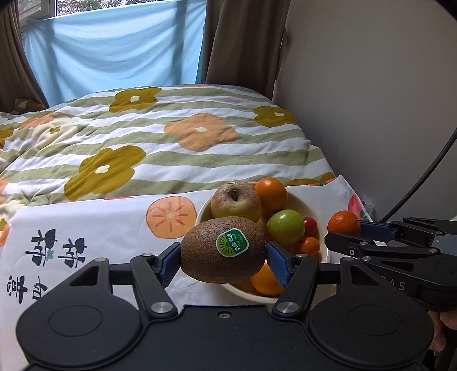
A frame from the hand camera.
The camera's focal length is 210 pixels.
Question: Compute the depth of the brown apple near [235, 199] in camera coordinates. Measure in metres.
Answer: About 0.289 metres.

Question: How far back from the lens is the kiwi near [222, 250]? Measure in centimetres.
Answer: About 12.9 centimetres.

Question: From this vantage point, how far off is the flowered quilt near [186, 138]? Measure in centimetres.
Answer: About 77.5 centimetres.

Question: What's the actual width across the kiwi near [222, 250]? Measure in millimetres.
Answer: About 56 millimetres.

